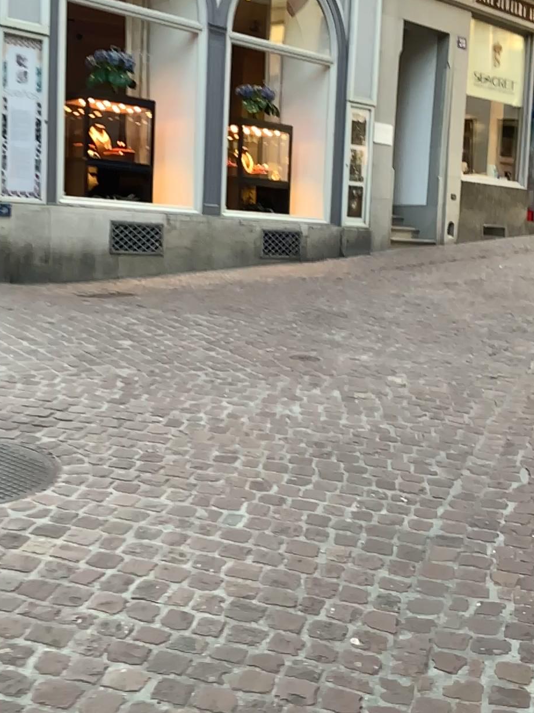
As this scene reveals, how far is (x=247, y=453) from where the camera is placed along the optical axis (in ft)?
12.5

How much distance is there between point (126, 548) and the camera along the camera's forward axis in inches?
113

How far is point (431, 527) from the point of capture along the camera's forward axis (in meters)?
3.24

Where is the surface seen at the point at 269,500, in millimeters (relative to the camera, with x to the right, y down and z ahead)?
(10, 513, 3346)

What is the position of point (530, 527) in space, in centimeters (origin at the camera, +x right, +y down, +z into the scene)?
(90, 58, 324)

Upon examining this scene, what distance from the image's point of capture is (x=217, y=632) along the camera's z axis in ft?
8.06

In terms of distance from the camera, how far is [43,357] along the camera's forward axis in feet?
16.2

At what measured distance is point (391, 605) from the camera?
8.79 ft

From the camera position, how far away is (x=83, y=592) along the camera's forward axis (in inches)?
102

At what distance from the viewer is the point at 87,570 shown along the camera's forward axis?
2.71 metres

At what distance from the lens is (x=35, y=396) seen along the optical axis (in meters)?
4.29

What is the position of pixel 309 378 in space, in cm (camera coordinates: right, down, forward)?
(22, 12, 499)
